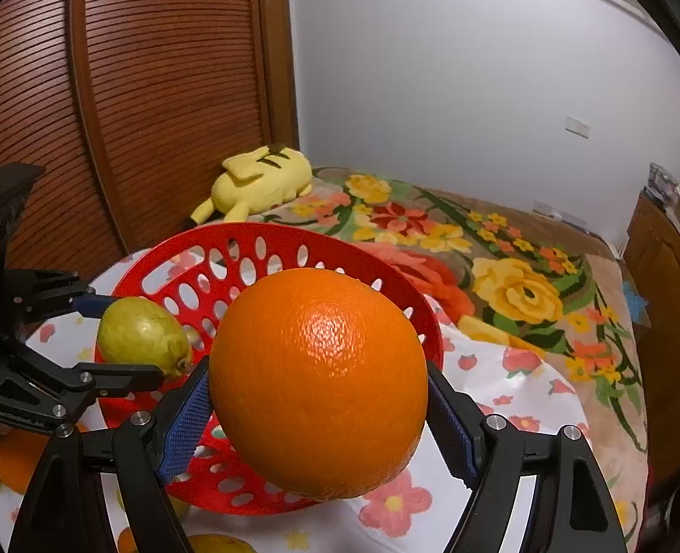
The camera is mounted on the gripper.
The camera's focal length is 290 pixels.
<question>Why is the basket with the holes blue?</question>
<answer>The basket isn't blue; it is red.</answer>
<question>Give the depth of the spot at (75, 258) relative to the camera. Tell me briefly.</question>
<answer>Maybe 57.4 cm.</answer>
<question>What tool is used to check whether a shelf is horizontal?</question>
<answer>A spirit level</answer>
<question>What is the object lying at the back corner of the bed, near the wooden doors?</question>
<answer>It is a yellow plush toy with dark stripes.</answer>
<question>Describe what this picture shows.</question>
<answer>A black gripper holds a round fruit in front of a red plastic basket, with another gripper holding a smaller fruit at the left and a flowery bed, a plush toy and wooden doors behind.</answer>
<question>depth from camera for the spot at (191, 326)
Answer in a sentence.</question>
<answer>I'd say 24.6 cm.</answer>
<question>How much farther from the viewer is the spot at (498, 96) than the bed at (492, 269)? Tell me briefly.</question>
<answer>Just about 49.3 cm.</answer>
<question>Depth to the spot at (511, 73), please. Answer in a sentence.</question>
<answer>The depth is 116.1 cm.</answer>
